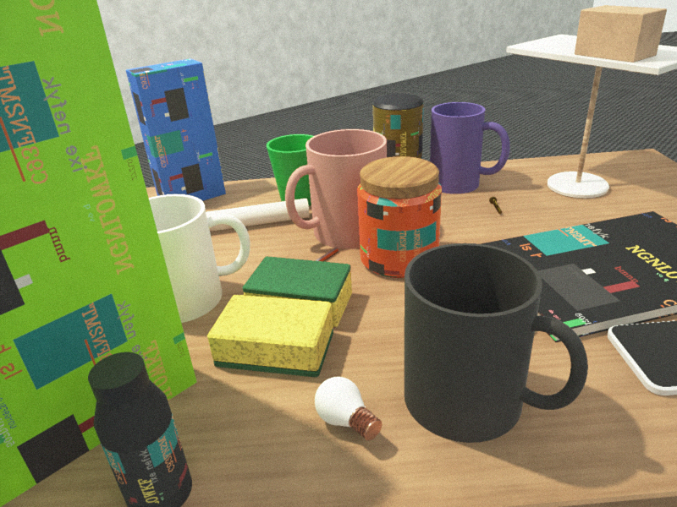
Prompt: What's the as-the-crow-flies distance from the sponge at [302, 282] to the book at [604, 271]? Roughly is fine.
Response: Best guess: 29 centimetres.

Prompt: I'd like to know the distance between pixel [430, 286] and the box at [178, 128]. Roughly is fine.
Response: roughly 44 centimetres

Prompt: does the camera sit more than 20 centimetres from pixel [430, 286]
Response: yes

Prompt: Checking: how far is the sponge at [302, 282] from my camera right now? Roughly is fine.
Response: Its depth is about 50 centimetres.

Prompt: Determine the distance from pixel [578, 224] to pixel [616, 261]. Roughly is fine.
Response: Approximately 10 centimetres.

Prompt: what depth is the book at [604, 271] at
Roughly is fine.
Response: I'd say 52 centimetres.

